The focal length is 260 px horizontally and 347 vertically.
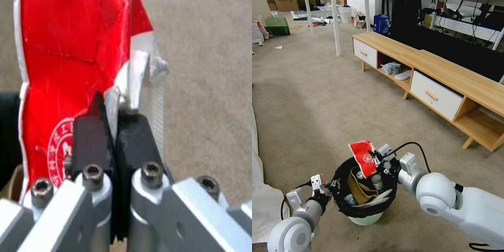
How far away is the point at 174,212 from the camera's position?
3.07 inches

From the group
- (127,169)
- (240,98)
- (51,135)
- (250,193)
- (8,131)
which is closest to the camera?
(127,169)

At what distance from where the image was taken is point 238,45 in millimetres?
929

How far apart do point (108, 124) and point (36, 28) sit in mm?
62

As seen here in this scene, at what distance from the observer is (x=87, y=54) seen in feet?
0.425

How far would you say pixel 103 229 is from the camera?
89 mm

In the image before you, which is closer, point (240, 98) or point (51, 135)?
point (51, 135)

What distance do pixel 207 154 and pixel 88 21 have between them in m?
0.589

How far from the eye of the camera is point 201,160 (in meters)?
0.652

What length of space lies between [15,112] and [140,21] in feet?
0.487

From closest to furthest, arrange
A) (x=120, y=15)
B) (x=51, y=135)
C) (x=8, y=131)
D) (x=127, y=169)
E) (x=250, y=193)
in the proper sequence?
(x=127, y=169) < (x=120, y=15) < (x=51, y=135) < (x=8, y=131) < (x=250, y=193)

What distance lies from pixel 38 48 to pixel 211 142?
2.013 feet

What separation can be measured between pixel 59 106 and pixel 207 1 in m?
1.049

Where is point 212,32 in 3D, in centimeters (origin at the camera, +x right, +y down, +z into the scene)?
(29.9, -25.0, 94.3)

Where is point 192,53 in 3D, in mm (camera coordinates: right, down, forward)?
(211, -180, 863)

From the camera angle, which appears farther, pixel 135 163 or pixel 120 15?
pixel 120 15

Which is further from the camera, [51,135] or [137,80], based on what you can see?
[51,135]

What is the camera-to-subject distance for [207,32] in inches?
36.95

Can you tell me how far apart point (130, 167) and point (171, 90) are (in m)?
0.679

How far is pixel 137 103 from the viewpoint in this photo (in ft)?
0.375

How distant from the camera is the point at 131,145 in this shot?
0.334 feet

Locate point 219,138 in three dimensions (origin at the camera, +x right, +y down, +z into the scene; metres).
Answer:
(0.235, 0.023, 0.700)

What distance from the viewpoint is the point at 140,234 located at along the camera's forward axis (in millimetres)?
91
